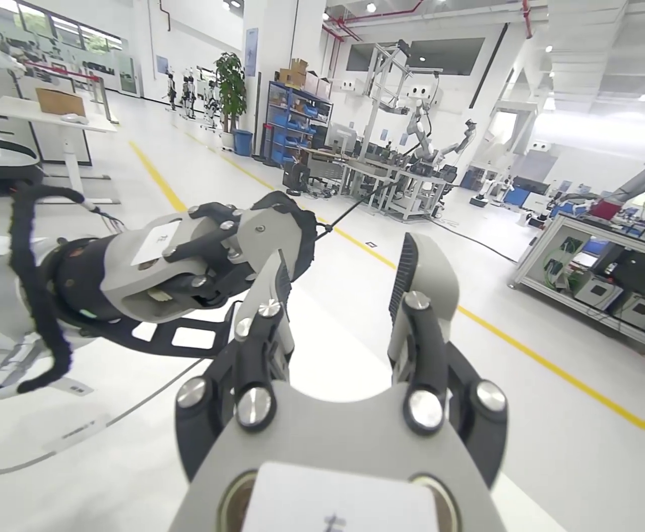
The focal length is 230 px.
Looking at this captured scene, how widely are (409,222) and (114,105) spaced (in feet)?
24.48

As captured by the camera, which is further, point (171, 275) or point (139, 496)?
point (139, 496)

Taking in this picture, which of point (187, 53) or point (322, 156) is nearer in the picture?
point (322, 156)

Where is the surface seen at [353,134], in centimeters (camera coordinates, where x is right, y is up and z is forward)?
(22.6, 223.0, 435.8)

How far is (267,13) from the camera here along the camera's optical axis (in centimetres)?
442.5

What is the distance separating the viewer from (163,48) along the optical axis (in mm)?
5439

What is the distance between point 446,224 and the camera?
464.0 centimetres

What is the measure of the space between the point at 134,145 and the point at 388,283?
4752 mm

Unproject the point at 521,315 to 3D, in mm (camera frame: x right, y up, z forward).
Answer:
(1749, -649, 2185)

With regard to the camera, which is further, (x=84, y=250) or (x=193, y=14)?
(x=193, y=14)

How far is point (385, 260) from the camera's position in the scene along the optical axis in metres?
2.56

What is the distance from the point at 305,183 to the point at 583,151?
7.23m

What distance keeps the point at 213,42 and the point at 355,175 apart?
220.99 inches

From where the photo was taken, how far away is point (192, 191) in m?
2.83

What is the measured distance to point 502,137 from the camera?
6679 mm

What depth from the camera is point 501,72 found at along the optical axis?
603.6cm

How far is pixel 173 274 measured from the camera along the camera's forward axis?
0.410 feet

